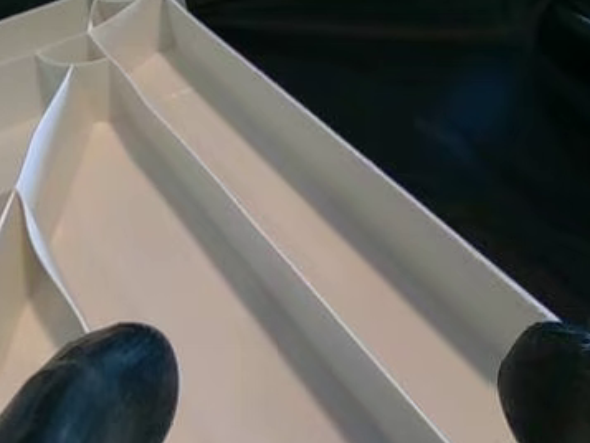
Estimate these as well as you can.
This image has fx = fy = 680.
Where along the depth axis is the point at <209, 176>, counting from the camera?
Roughly 26 centimetres.
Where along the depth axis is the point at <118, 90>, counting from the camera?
Roughly 33 centimetres.
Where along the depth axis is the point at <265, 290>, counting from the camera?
Roughly 23 centimetres.
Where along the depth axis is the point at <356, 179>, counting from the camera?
Roughly 25 centimetres.
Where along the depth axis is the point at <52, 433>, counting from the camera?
Roughly 7 centimetres.
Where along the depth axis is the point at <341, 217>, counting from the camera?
Roughly 26 centimetres.
